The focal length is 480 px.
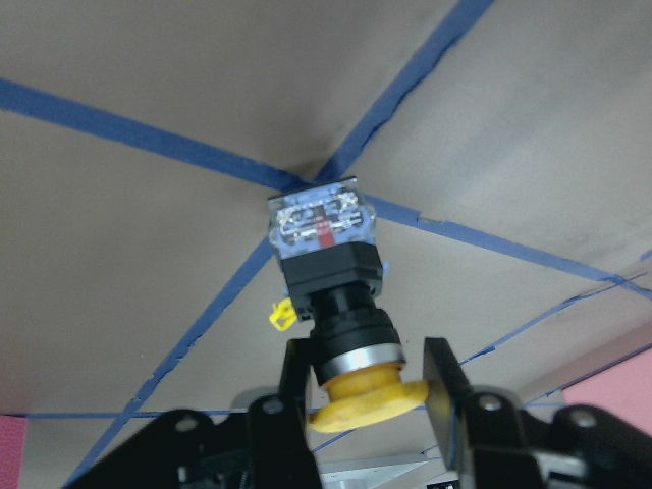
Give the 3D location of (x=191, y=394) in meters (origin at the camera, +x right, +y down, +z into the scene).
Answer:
(-0.100, 0.106, 0.331)

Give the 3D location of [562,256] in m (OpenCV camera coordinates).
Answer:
(0.139, 0.008, 0.289)

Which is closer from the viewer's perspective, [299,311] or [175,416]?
[175,416]

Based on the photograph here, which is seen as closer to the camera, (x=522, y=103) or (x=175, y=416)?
(x=175, y=416)

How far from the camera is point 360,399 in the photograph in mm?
135

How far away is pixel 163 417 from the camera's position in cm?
10.5

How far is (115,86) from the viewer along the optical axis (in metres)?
0.14

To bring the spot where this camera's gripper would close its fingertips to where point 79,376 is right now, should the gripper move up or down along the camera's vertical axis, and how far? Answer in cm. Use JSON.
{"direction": "down", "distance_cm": 3.8}

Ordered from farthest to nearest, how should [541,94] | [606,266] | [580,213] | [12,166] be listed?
[606,266]
[580,213]
[541,94]
[12,166]

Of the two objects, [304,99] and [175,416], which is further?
[304,99]

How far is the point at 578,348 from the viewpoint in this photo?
453 millimetres

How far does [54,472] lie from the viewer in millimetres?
399

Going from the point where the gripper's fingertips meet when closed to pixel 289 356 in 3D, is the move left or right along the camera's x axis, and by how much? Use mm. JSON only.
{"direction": "left", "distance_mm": 24}

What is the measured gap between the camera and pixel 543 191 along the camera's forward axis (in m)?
0.23

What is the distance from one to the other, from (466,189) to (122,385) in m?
0.24

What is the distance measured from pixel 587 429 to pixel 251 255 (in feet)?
0.50

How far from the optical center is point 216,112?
151 millimetres

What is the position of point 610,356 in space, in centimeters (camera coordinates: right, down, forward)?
(29.2, 12.0, 50.2)

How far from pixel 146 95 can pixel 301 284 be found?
0.07 m

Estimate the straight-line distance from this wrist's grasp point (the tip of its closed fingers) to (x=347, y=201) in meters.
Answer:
0.05

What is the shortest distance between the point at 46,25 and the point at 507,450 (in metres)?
0.14

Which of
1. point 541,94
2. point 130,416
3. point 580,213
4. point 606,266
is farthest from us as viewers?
point 130,416

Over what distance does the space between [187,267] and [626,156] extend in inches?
8.15

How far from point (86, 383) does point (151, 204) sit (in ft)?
0.54

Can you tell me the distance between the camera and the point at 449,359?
134 millimetres

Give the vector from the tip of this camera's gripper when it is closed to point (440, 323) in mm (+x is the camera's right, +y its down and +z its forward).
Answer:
(62, 17, 170)

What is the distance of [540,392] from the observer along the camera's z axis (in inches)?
22.25
